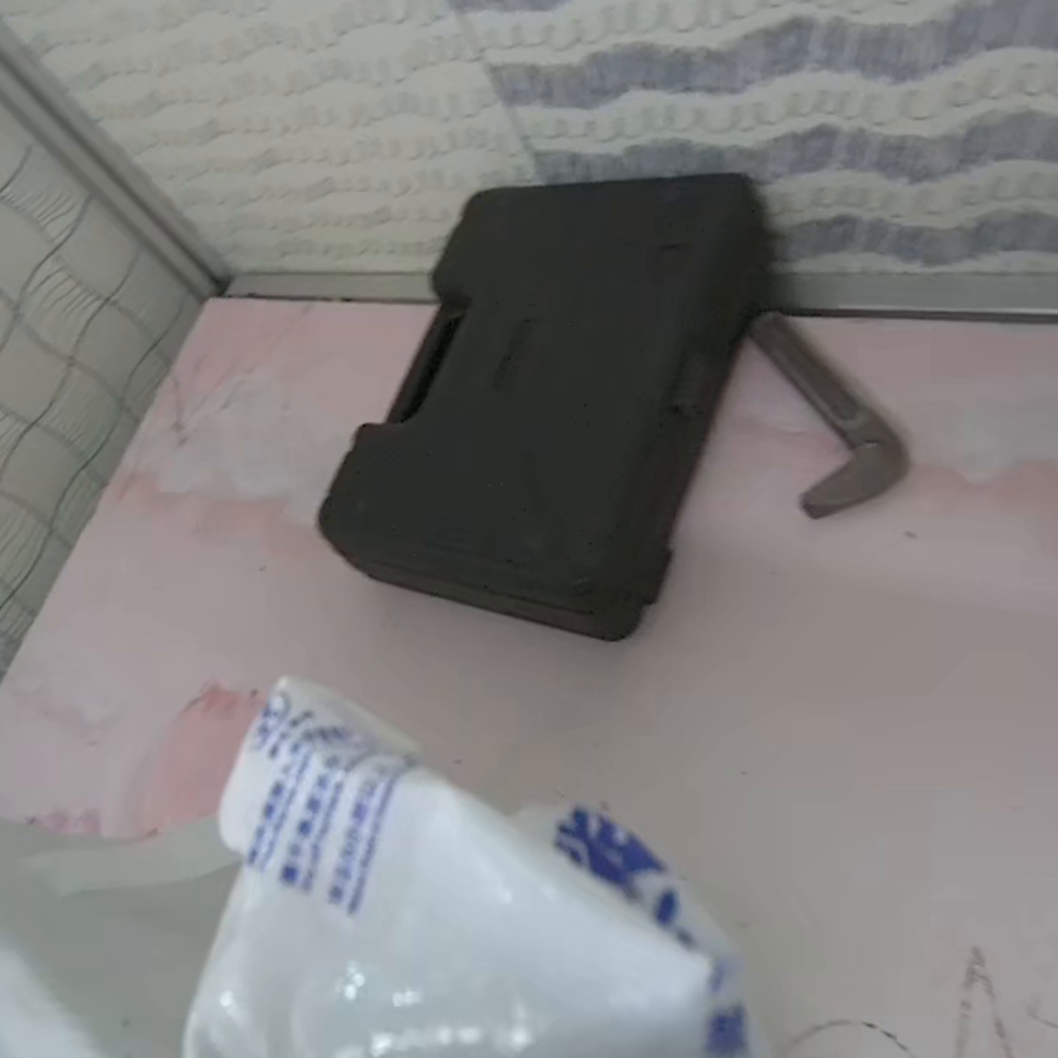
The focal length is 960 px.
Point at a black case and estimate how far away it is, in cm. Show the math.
Pixel: (506, 501)
Opposite edges: (469, 602), (626, 182)
Apparent size = √((626 − 469)² + (602 − 182)²) = 448 px
Real size ≈ 23.3 cm
Depth = focal length × real size / apparent size = 960 × 23.3 / 448 = 49.9 cm
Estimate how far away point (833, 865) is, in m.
0.39
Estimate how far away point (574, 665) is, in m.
0.49
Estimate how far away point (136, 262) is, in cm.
82.1
